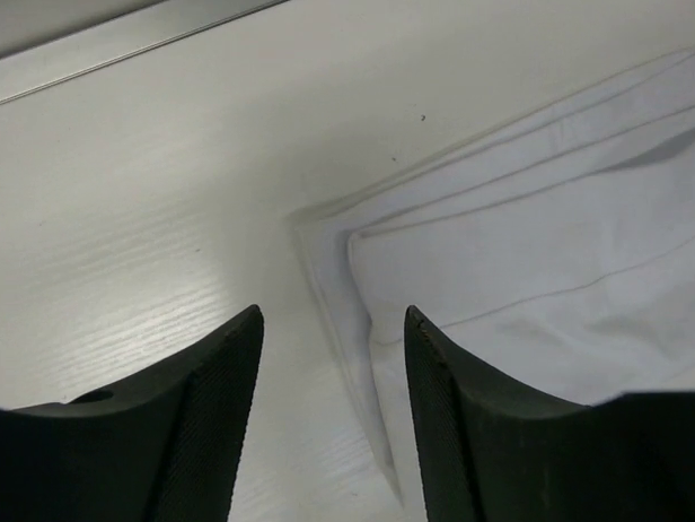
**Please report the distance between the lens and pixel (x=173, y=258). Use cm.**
About 24.6 centimetres.

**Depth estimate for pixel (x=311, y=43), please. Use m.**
About 0.251 metres.

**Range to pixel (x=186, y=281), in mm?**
About 248 millimetres.

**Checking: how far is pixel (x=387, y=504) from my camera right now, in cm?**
About 28.1 centimetres.

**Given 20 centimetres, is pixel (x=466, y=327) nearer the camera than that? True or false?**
False.

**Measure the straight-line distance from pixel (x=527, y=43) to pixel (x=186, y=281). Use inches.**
About 9.9 inches.

